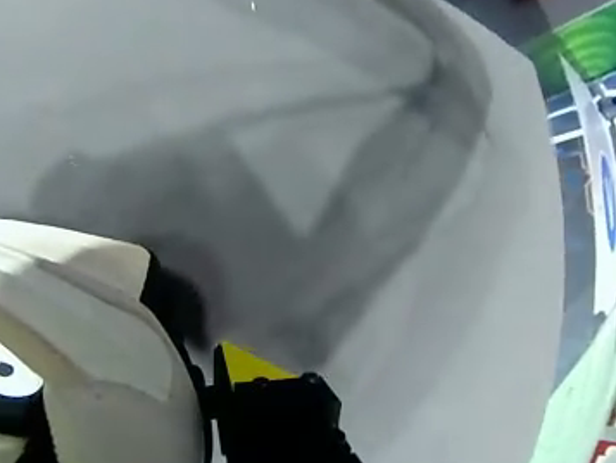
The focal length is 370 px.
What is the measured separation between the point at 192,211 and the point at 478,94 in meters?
0.402

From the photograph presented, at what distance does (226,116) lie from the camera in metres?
0.239

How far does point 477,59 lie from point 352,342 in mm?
416

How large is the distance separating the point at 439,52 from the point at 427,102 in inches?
3.58

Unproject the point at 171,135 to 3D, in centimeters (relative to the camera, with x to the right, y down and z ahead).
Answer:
(-8.6, -6.2, 21.8)

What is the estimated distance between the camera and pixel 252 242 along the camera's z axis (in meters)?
0.241

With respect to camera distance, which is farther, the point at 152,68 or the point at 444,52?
the point at 444,52

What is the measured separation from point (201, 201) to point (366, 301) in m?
0.153

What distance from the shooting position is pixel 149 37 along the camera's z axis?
21.3 cm

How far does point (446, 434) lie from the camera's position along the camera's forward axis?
0.351 meters

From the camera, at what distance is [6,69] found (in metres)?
0.159

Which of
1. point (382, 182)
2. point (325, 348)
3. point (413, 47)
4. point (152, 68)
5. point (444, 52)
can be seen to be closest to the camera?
point (152, 68)

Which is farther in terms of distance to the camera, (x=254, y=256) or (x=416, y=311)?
(x=416, y=311)

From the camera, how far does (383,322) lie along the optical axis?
0.979 ft

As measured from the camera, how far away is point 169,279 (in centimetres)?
21.2

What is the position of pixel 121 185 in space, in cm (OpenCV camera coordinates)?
(-11.2, -2.8, 19.9)

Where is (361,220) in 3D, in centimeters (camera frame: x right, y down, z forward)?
(4.3, -0.9, 29.1)

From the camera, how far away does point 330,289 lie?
0.891 feet

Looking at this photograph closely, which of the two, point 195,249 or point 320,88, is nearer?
point 195,249

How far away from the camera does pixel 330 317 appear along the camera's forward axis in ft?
0.886

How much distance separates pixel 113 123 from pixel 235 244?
0.112m

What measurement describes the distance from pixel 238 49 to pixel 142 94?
85mm

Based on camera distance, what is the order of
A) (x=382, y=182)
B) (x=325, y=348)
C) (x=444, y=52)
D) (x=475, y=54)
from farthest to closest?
(x=475, y=54), (x=444, y=52), (x=382, y=182), (x=325, y=348)
